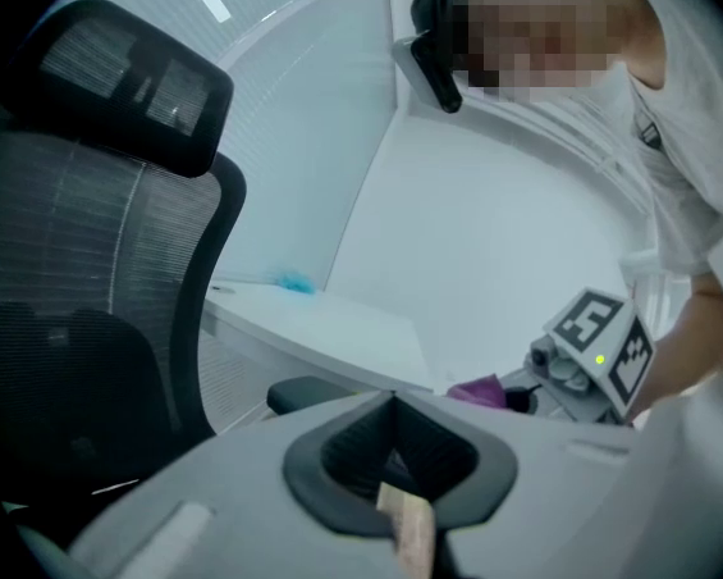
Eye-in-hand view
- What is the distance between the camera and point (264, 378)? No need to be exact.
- It's about 100 cm away.
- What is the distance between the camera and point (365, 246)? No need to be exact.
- It's about 143 cm away.
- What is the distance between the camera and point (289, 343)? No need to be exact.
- It's about 29 cm away.
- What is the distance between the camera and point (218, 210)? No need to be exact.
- It's about 29 cm away.
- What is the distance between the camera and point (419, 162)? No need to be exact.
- It's about 147 cm away.
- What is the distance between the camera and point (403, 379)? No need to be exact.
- It's about 27 cm away.
